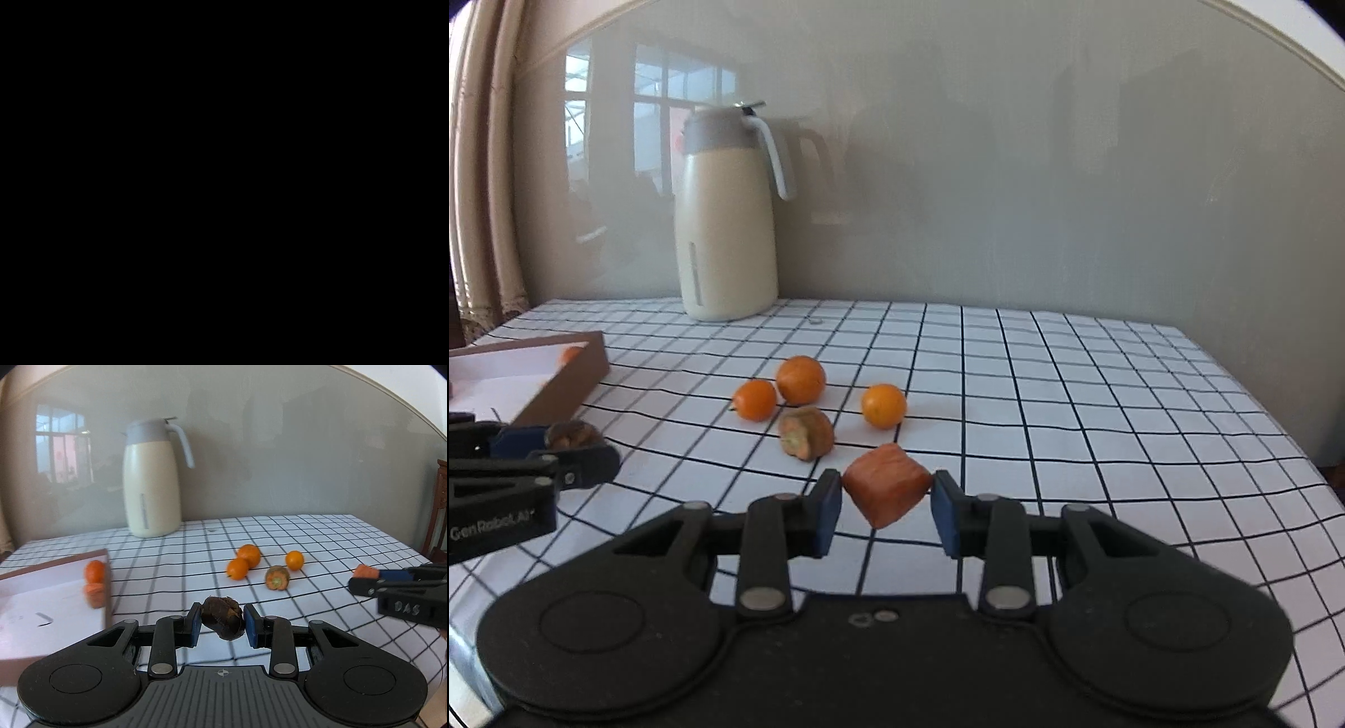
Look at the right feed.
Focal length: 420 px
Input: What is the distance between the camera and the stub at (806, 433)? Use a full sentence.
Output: The stub at (806, 433) lies at roughly 261 mm from the camera.
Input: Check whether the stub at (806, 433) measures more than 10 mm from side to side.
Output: Yes
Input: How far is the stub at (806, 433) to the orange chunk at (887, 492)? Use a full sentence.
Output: The direct distance between the stub at (806, 433) and the orange chunk at (887, 492) works out to 139 mm.
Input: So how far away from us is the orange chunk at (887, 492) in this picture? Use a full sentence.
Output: The orange chunk at (887, 492) has a depth from the camera of 131 mm.
